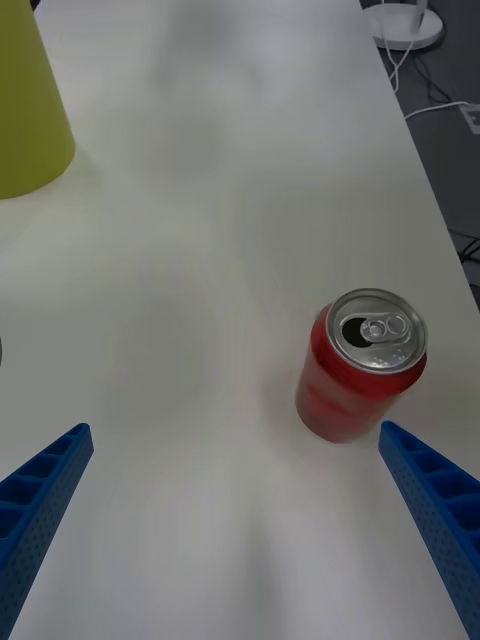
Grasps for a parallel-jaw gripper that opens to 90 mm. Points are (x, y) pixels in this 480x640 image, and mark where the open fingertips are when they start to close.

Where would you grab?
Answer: [[296, 327], [431, 393]]

